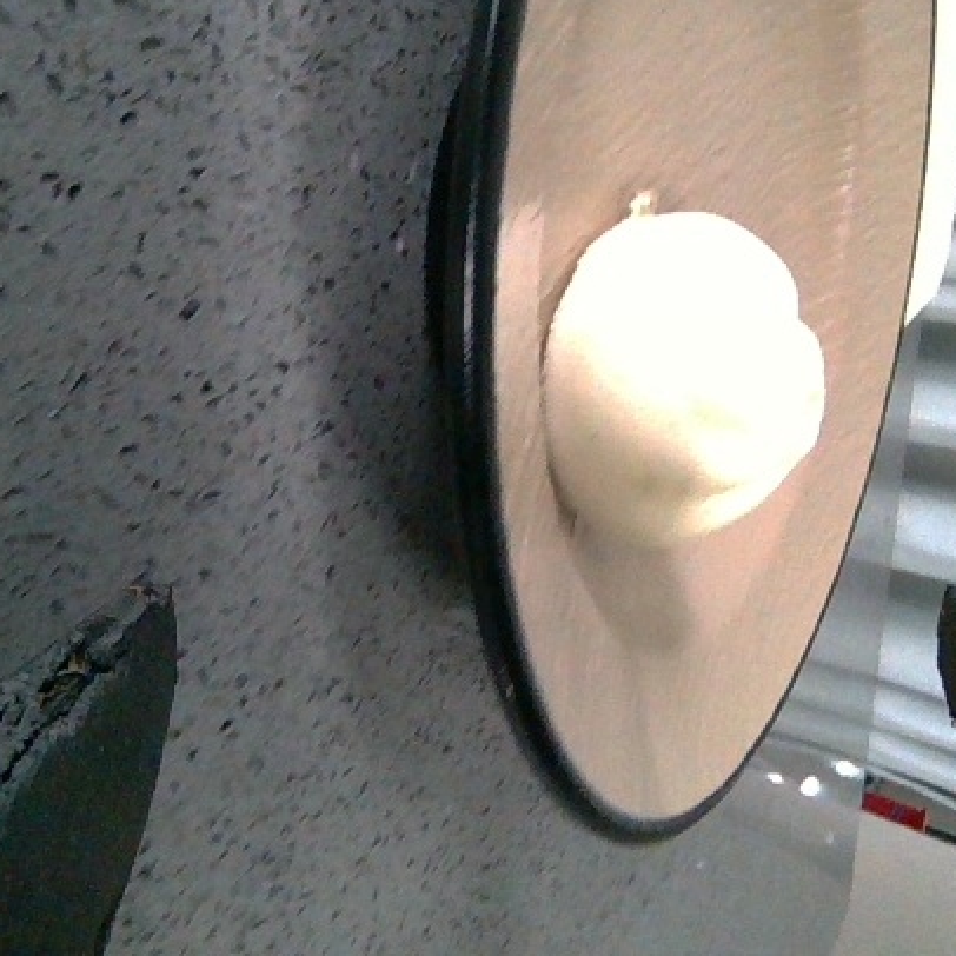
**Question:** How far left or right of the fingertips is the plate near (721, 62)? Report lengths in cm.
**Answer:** Right by 4.7 cm.

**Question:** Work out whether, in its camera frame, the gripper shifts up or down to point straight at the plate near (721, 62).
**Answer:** Up.

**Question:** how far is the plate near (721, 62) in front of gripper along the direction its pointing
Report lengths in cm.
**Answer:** Approximately 13.3 cm.

